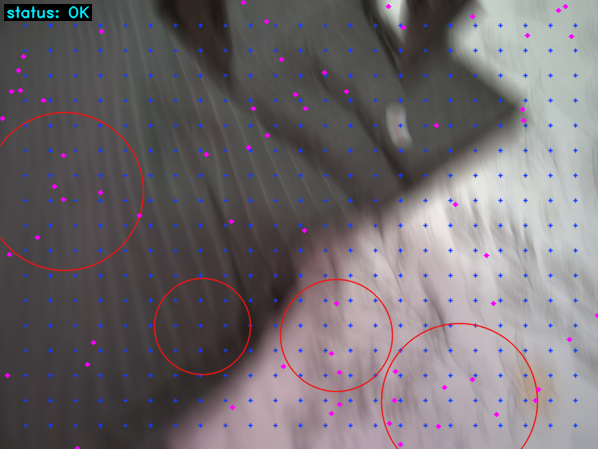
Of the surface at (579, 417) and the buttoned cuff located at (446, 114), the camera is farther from the buttoned cuff located at (446, 114).
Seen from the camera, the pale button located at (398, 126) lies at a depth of 130 mm.
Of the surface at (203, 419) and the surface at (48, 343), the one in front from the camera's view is the surface at (203, 419).
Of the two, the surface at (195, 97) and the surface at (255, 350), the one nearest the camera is the surface at (255, 350).
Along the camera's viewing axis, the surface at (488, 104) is 123 mm out.
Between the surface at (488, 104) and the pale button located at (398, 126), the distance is 47 mm.
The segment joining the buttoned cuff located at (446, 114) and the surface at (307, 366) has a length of 138 mm.
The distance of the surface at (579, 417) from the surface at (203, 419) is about 149 mm.
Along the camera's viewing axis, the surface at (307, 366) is 115 mm out.
